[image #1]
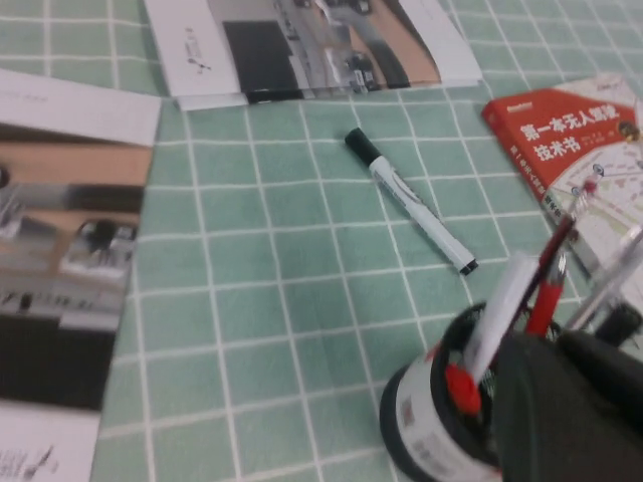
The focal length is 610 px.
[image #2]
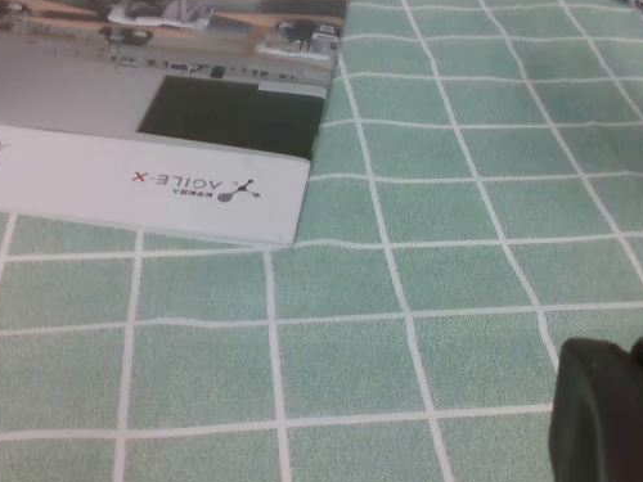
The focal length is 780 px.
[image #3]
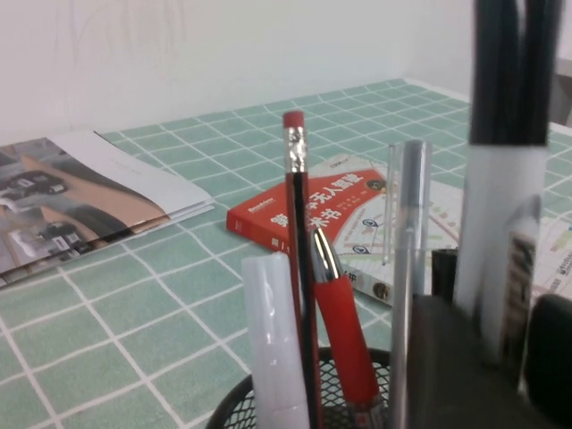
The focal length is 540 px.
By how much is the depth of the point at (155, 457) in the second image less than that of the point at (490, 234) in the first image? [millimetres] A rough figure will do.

261

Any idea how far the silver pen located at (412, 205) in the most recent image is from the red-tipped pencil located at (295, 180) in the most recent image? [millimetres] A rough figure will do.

39

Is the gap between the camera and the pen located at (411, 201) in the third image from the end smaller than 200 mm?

no

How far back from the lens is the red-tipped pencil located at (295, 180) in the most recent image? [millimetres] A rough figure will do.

172

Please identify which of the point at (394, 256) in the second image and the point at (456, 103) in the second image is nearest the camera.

point at (394, 256) in the second image

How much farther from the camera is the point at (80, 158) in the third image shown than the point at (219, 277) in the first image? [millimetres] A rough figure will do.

118

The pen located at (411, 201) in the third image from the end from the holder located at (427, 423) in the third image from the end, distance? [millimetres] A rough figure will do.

202

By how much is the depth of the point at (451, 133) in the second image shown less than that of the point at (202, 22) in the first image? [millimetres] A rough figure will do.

147

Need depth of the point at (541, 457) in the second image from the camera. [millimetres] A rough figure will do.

245

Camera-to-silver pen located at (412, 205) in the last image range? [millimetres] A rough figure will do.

175

